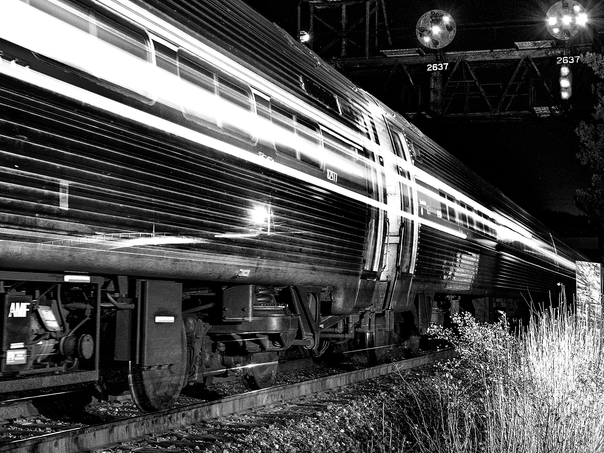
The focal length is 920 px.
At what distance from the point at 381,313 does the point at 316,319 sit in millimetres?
3000

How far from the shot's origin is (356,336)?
42.3ft

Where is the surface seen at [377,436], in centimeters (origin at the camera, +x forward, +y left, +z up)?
(748, -60, -168)

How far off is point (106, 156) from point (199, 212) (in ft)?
3.98

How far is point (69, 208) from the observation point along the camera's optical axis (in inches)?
195

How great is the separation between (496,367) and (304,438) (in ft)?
6.73

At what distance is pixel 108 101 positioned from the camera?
5184mm

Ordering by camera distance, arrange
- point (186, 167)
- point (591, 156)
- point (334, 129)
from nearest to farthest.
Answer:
point (186, 167) < point (334, 129) < point (591, 156)

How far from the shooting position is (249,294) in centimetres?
766

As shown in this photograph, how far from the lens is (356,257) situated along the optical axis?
9649mm

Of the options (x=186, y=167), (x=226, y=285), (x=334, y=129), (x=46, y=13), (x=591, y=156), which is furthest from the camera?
(x=591, y=156)

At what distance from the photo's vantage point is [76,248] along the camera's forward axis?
5.05 metres

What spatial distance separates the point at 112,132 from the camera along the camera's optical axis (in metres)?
5.25

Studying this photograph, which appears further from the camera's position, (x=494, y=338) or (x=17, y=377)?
(x=494, y=338)

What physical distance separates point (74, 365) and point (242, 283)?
6.23 ft

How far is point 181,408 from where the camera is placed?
6.95 m

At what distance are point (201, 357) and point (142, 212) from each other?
2.62m

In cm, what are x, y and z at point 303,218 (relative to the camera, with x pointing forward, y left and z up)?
(809, -1, 7)

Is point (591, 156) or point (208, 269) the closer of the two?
point (208, 269)

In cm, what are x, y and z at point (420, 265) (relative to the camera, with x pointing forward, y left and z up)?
(1187, -149, -49)

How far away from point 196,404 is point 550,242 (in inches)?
830

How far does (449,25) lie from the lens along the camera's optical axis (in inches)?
855

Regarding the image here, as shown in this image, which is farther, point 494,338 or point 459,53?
point 459,53
